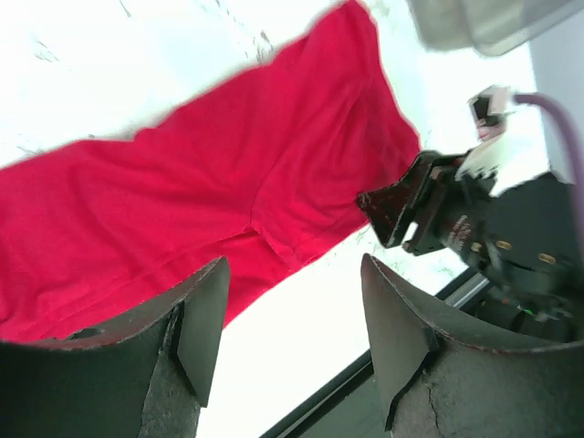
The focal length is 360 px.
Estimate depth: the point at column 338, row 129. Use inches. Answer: About 15.0 inches.
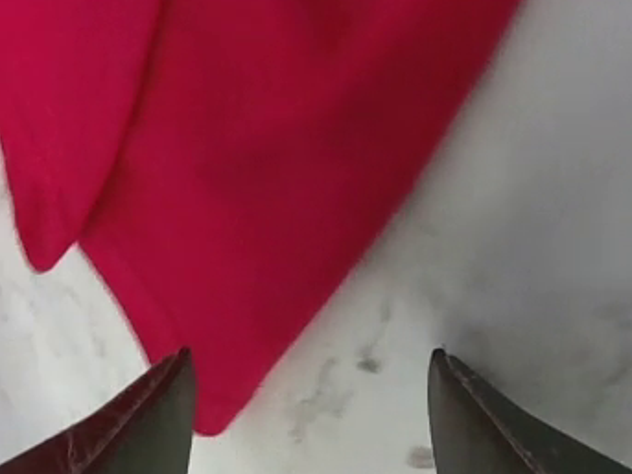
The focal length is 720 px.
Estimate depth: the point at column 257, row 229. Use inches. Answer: About 6.8 inches.
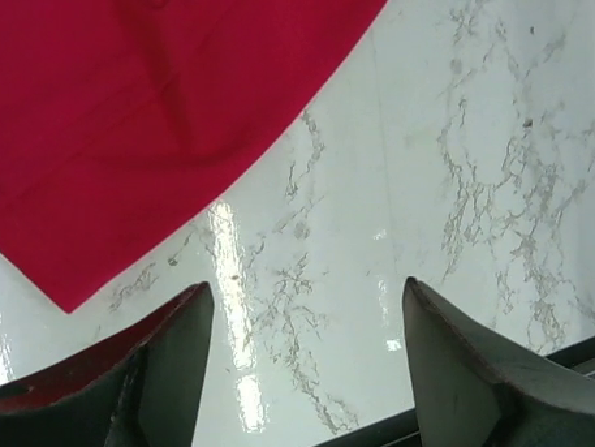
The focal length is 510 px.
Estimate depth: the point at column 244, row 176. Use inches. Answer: About 13.9 inches.
